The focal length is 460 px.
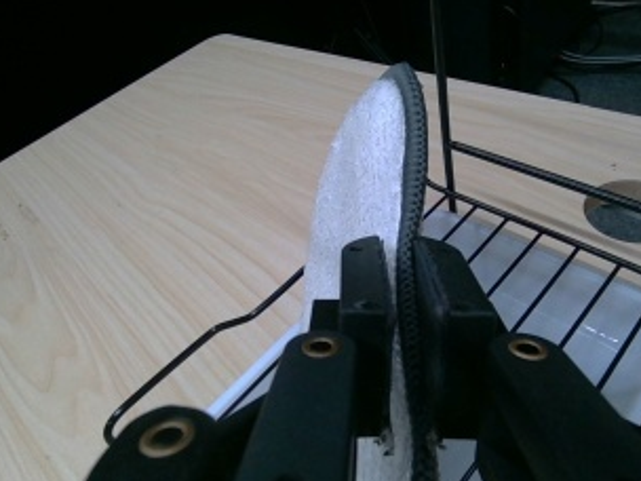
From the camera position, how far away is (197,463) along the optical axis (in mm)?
52

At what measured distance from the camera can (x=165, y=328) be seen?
10.99 inches

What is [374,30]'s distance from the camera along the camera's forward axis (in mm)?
1352

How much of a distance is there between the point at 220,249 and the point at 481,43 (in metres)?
1.056

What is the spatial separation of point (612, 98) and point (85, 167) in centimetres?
139.4

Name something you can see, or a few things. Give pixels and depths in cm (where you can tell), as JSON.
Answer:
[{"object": "white tray", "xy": [620, 336], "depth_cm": 17.4}, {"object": "slipper", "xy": [363, 171]}]

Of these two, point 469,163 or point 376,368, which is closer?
point 376,368

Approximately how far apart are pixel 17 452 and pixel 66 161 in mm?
303

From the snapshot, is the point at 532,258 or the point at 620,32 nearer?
the point at 532,258

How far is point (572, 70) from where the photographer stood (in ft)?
4.605

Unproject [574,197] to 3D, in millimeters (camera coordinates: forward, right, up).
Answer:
(257, 148, 25)

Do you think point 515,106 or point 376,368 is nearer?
point 376,368

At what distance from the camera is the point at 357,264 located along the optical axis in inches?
3.57

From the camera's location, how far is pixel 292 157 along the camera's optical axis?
14.24 inches

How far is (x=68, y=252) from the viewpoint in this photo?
360 millimetres

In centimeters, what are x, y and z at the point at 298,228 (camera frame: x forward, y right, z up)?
(30.4, -1.4, 0.8)

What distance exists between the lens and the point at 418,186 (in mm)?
107

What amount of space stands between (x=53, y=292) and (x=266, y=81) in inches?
10.77
